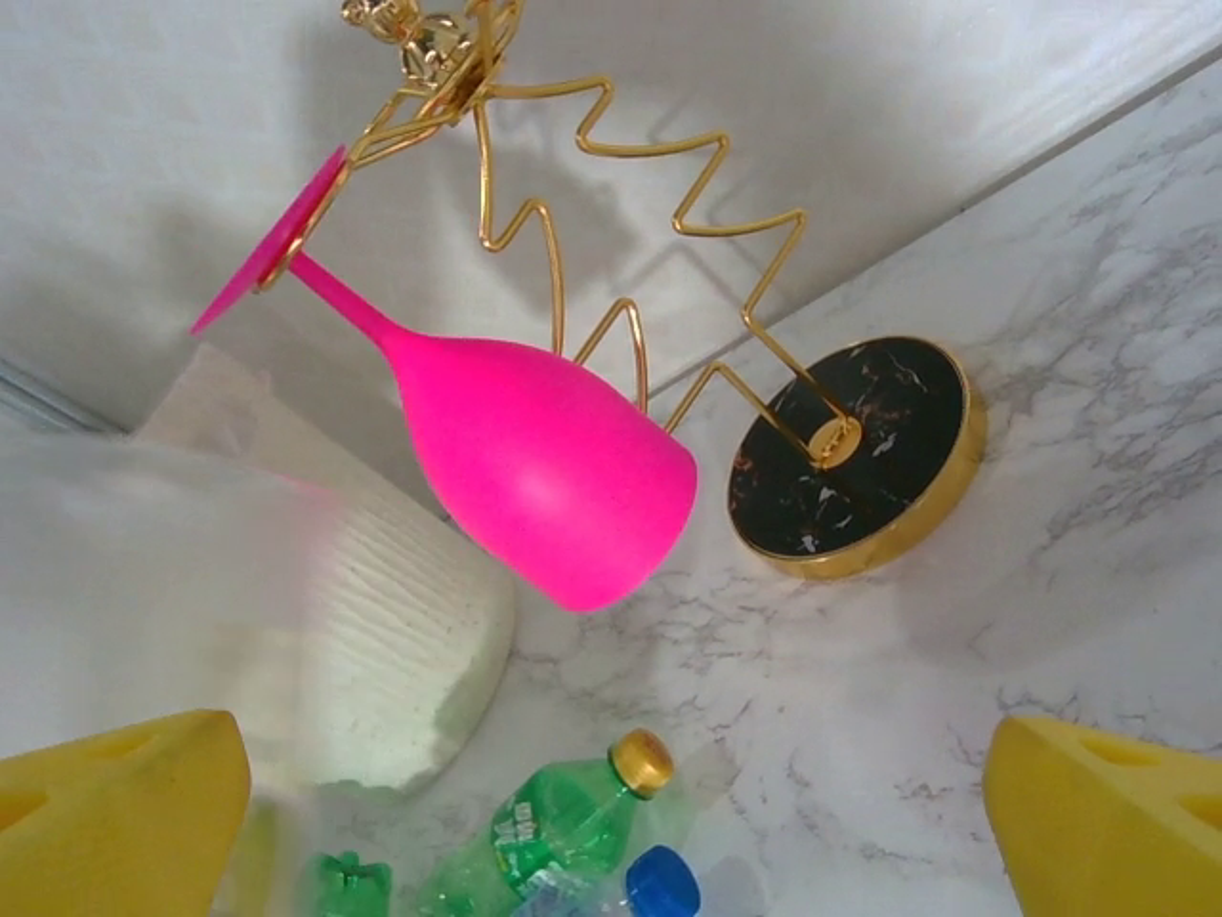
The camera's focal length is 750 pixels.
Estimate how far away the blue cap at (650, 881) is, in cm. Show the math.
Actual size ≈ 3.1 cm
Edge pixels: (627, 881), (695, 881)
Size in the image = 695 − 627 = 68 px
Depth = focal length × actual size / size in the image = 750 × 3.1 / 68 = 34.2 cm
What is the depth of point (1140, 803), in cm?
6.8
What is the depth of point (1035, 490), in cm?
34.3
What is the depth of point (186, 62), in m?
0.492
